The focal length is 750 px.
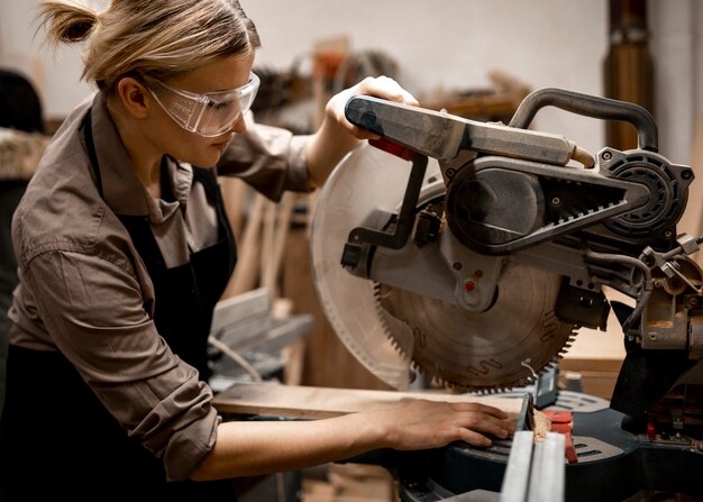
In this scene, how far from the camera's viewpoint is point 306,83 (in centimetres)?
360

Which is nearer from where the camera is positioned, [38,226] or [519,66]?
[38,226]

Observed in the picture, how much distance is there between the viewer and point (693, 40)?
2.59 meters

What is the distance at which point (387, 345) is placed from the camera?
4.64 ft

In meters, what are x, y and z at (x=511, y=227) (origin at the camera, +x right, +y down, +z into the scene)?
(0.24, -0.04, 1.15)

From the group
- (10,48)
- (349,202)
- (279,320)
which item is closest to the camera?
(349,202)

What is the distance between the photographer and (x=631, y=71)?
8.86ft

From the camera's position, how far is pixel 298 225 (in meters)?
3.66

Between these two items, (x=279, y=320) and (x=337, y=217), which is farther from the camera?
(x=279, y=320)

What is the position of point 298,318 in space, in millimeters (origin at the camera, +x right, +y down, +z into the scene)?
(-205, 259, 2889)

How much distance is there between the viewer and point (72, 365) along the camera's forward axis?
136cm

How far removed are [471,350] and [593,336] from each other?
1.40ft

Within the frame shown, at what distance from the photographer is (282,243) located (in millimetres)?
3592

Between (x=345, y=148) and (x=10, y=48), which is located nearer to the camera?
(x=345, y=148)

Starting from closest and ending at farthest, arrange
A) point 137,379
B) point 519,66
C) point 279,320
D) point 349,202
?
point 137,379 → point 349,202 → point 279,320 → point 519,66

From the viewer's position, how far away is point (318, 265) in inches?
55.7

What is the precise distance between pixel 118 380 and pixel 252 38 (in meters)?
0.59

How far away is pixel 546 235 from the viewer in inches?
44.1

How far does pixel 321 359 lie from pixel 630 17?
2.02 meters

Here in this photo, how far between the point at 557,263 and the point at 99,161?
2.52ft

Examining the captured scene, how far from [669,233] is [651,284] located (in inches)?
3.2

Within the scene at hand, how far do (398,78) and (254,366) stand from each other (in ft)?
6.33

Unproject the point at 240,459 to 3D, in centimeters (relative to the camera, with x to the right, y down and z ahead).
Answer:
(-17, 33, 117)
